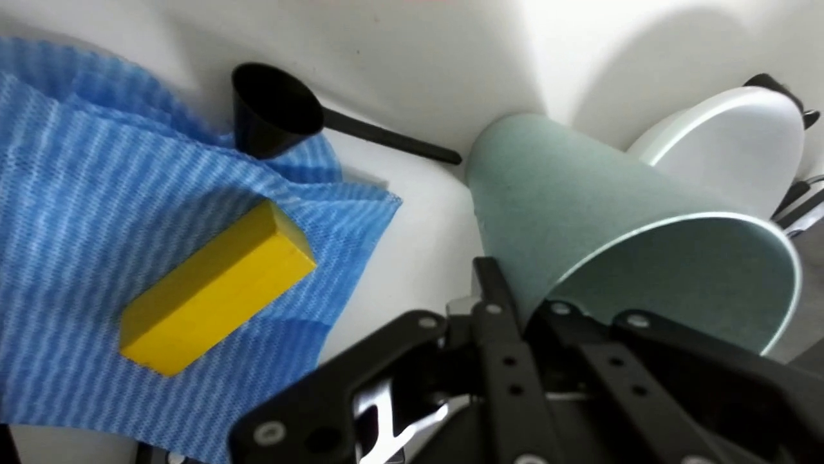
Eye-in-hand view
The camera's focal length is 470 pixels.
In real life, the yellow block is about 86 millimeters long.
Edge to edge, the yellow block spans 36 millimeters.
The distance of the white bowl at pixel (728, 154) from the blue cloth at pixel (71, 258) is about 349 millimeters.
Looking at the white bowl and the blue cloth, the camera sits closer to the blue cloth.
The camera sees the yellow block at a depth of 191 millimeters.
